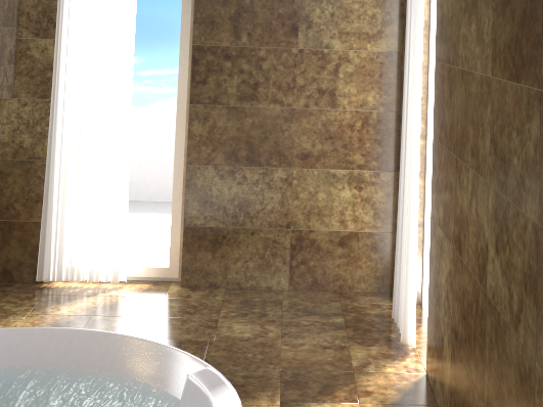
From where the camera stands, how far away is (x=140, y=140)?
801 cm

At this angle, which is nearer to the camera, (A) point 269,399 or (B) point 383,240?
(A) point 269,399

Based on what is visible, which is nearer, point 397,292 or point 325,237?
point 397,292

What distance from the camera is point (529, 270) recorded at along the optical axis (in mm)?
2546

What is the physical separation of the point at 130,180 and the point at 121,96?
2781mm

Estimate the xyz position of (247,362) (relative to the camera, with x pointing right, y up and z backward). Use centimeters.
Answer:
(-9, -65, -412)

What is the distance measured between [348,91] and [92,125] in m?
1.53

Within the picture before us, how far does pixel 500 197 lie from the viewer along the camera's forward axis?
2.86m

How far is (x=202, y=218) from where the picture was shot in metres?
5.49

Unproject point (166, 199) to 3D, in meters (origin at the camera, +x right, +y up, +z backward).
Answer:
(-0.92, 0.05, -8.11)

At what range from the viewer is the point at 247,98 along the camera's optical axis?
535 cm

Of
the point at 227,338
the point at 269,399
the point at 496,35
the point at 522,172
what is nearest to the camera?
the point at 522,172

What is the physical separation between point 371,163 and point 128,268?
1593 millimetres

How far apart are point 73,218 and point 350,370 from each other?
1998 mm

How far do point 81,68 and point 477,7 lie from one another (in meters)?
2.86

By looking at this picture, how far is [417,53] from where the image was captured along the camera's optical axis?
4.39 meters

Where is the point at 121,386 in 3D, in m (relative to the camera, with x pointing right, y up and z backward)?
(-0.61, -0.71, -3.98)

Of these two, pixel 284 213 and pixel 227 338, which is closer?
pixel 227 338

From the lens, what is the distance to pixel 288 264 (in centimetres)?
554

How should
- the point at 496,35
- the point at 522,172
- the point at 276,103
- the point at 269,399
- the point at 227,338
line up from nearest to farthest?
1. the point at 522,172
2. the point at 496,35
3. the point at 269,399
4. the point at 227,338
5. the point at 276,103

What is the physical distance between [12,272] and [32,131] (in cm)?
82

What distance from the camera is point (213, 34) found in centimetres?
527

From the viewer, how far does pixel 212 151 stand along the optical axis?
5414 millimetres
